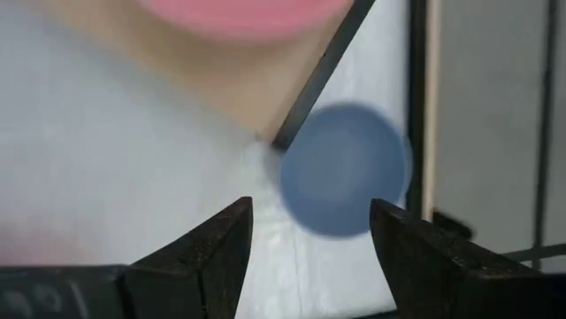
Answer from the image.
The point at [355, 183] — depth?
about 39.8 cm

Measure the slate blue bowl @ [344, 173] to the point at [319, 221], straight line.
about 7.4 cm

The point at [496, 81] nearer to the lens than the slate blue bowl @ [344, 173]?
no

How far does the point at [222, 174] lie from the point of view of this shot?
about 36.6 cm

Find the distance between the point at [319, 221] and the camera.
about 38.7 cm

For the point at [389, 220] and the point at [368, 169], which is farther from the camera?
the point at [368, 169]

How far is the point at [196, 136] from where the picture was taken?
about 35.5 cm

